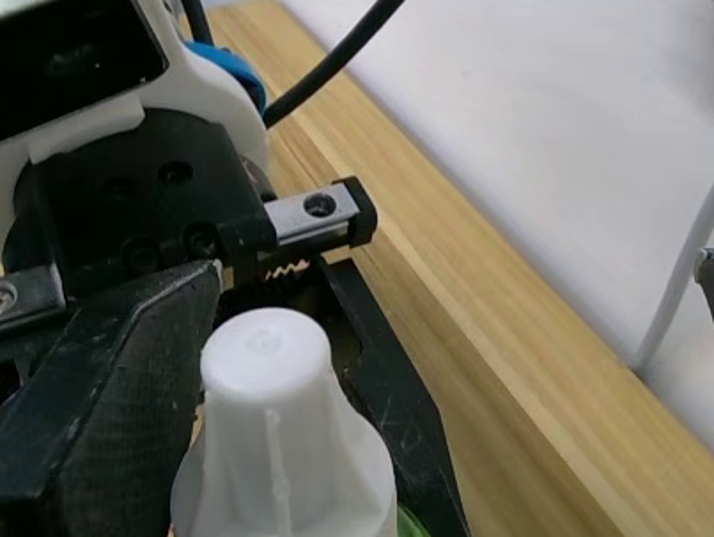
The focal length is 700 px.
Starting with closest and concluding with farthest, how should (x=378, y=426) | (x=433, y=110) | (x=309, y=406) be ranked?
(x=309, y=406) → (x=378, y=426) → (x=433, y=110)

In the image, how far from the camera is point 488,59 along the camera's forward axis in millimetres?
342

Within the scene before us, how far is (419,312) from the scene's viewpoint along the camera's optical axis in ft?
1.130

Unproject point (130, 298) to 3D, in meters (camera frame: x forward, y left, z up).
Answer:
(0.086, 0.027, -0.004)

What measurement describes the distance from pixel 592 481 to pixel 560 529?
2.5 centimetres

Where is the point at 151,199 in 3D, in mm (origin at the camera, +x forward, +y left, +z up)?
(122, 35, 12)

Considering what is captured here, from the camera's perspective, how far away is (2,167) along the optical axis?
0.416 ft

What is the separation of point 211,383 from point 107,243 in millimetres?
53

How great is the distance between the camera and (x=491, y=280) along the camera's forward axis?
35.4cm

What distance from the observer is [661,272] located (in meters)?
0.284

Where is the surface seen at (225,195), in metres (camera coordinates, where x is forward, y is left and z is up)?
(0.127, 0.024, 0.013)

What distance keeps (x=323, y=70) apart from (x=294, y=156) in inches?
8.88

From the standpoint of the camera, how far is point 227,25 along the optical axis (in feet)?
1.766

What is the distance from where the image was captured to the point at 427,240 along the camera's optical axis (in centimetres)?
37.5

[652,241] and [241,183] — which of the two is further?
[652,241]

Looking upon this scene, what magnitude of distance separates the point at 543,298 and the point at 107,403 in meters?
0.299

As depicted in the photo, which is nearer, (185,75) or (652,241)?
(185,75)

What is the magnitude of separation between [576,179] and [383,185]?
0.418ft

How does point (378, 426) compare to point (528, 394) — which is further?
point (528, 394)

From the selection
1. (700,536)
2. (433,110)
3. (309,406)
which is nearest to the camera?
(309,406)

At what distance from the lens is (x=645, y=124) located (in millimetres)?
256

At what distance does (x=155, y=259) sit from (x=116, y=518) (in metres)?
0.056

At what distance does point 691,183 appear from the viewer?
0.808 ft
